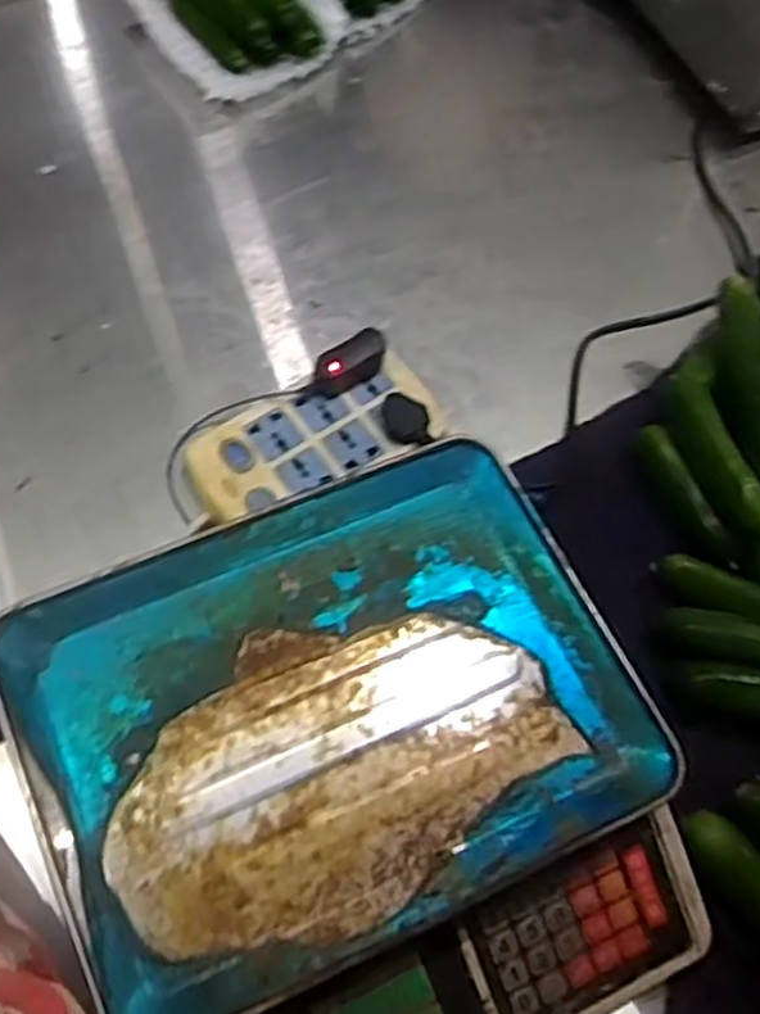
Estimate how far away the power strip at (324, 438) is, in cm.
66.6
